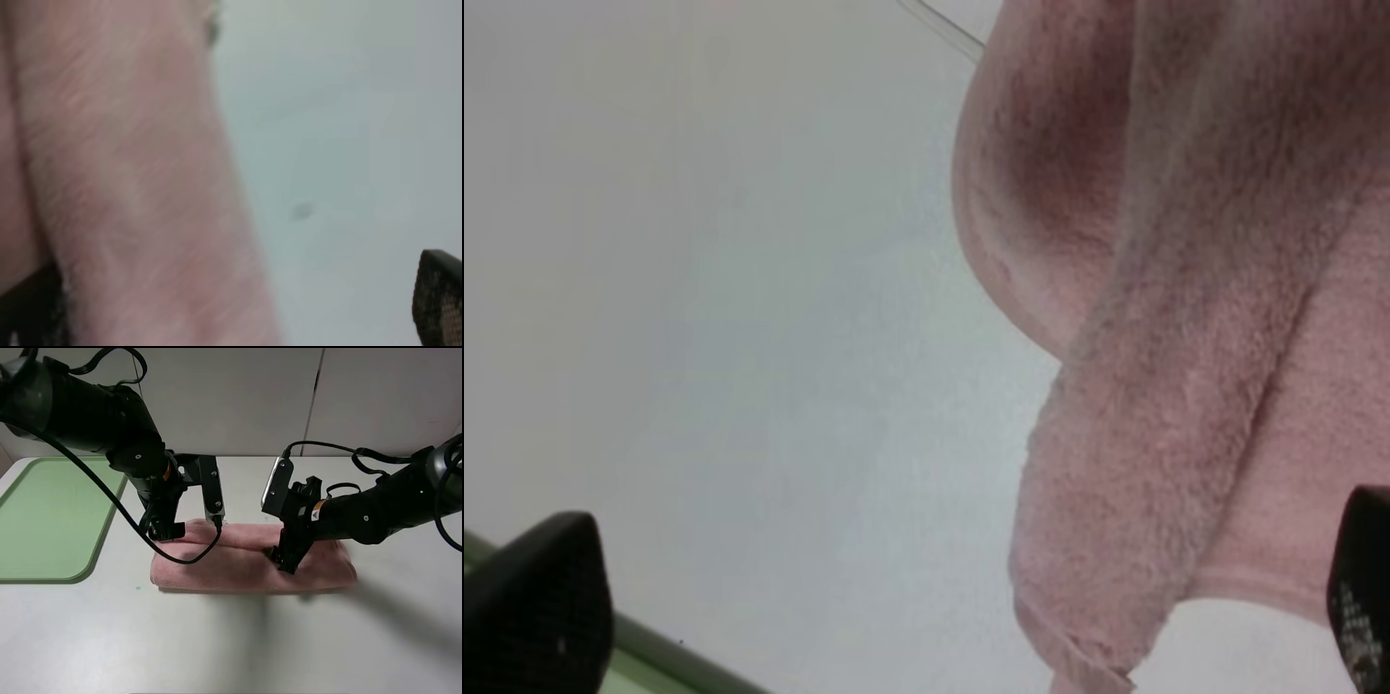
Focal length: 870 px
Query: Which sits further from the lens, the point at (1106, 245) or the point at (547, 283)?
Result: the point at (547, 283)
Query: Judging by depth only, is the point at (678, 421) nearer to the viewer than the point at (1222, 565)? Reply YES or NO.
Result: NO
Query: is the camera less than 0.3 meters away from the point at (767, 70)
Reply YES or NO.
Result: YES
